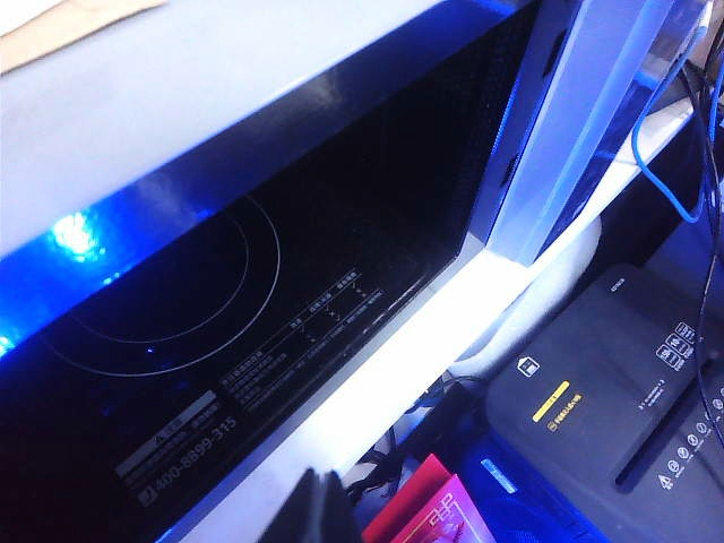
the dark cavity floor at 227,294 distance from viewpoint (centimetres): 31.5
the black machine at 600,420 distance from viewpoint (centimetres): 58.7
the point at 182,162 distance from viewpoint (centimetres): 10.3
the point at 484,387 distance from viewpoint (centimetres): 63.9
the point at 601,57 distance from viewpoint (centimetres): 24.7
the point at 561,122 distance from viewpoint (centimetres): 28.5
